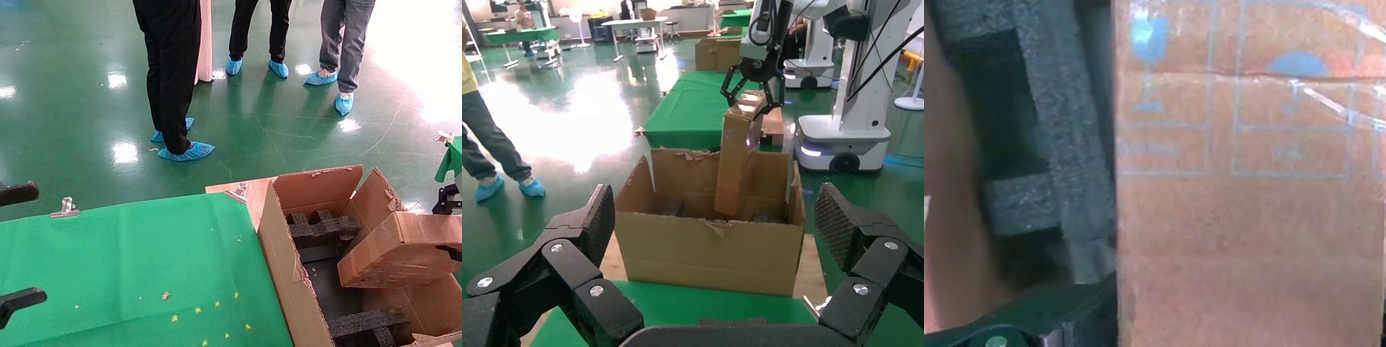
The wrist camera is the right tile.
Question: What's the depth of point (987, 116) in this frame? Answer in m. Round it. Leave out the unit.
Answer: 0.46

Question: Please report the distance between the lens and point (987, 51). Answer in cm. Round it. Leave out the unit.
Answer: 44

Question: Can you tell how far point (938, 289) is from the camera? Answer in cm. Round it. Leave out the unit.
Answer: 31

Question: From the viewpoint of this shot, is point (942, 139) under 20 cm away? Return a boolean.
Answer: false

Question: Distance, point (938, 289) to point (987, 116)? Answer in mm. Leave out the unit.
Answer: 177

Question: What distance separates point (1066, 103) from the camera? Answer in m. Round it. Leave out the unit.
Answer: 0.41

